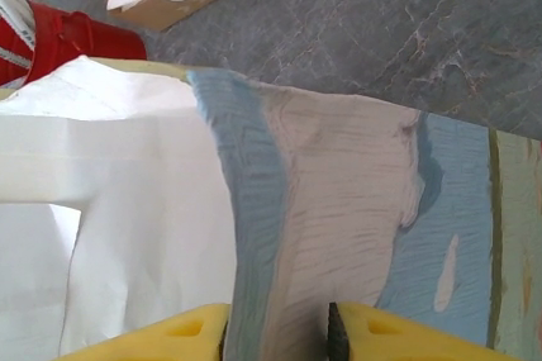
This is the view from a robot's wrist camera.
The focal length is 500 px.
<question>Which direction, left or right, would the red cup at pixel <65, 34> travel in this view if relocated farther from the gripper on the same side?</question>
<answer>left</answer>
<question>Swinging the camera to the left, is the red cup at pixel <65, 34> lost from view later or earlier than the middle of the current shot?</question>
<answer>later</answer>
